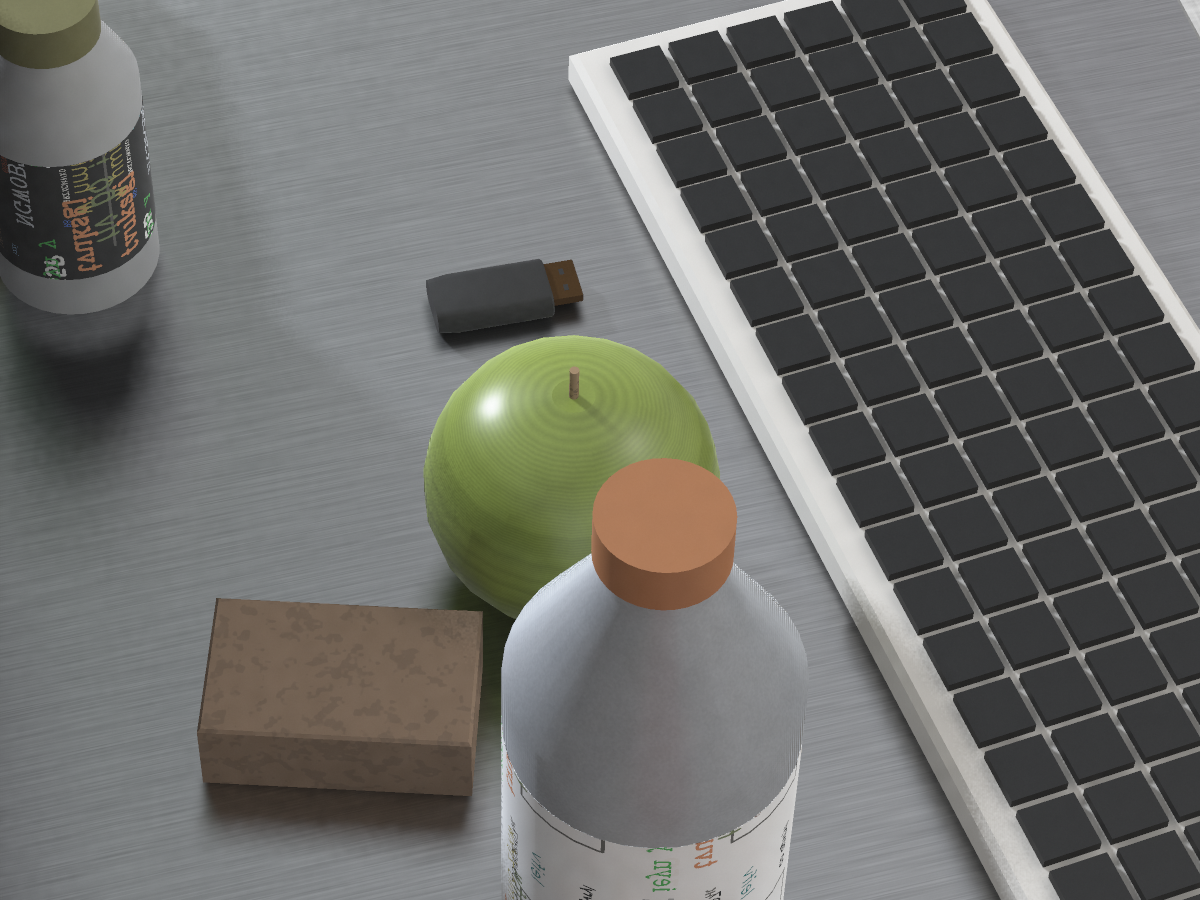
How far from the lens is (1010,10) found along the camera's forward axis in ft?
3.52

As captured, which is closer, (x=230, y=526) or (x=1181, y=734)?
(x=1181, y=734)

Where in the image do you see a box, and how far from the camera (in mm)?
(341,697), 875 mm

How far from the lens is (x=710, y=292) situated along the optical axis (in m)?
0.98

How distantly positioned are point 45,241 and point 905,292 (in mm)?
243

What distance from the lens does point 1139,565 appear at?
91.9 centimetres

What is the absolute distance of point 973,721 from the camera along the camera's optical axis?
0.88m

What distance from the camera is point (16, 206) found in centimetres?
95.4

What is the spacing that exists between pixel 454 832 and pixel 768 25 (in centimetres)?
29.3

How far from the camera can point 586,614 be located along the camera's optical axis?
0.73m

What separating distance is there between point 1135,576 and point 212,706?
0.25 meters

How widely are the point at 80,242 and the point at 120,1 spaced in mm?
132

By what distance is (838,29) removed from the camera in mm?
1041

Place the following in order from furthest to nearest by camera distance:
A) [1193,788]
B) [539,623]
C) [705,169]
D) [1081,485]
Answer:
[705,169], [1081,485], [1193,788], [539,623]

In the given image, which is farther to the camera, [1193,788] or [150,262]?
[150,262]

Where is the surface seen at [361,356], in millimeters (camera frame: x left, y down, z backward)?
(68, -27, -978)

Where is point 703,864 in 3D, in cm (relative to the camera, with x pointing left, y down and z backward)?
(-2.3, 9.1, -75.6)

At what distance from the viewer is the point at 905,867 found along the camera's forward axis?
87.6 centimetres
